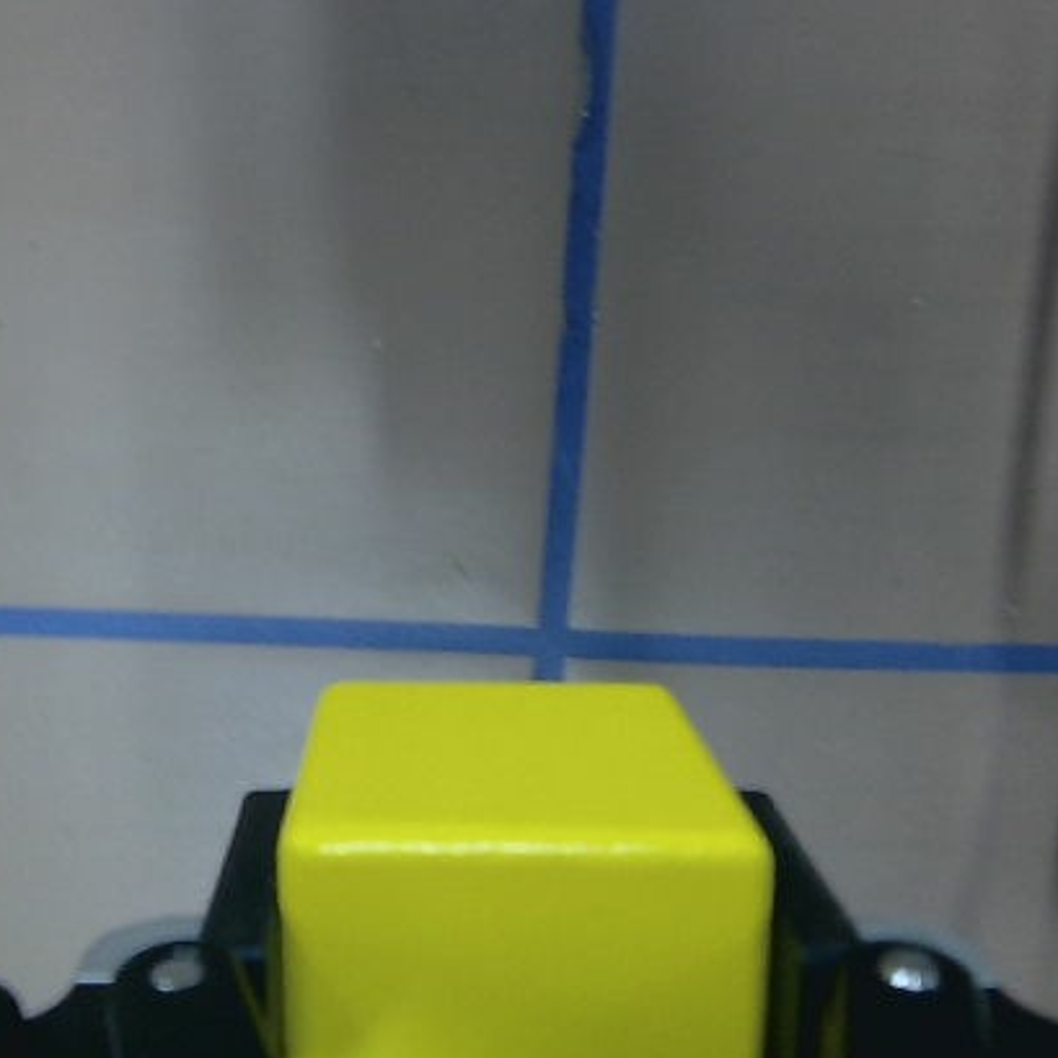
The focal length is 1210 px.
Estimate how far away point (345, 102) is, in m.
0.352
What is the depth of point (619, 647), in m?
0.390
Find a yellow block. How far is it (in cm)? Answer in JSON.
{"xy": [526, 867], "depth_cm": 12.8}
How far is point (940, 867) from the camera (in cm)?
40.8
